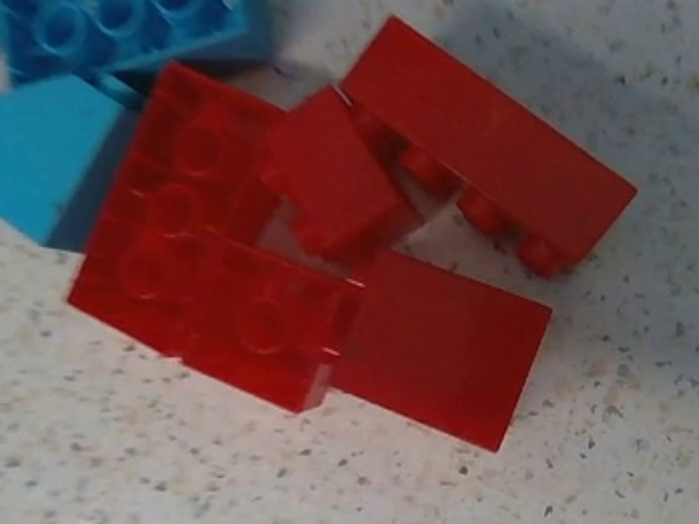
the spot at (633, 452) depth value: 18.0 cm
the spot at (17, 79) depth value: 20.1 cm
the spot at (503, 490) depth value: 18.6 cm
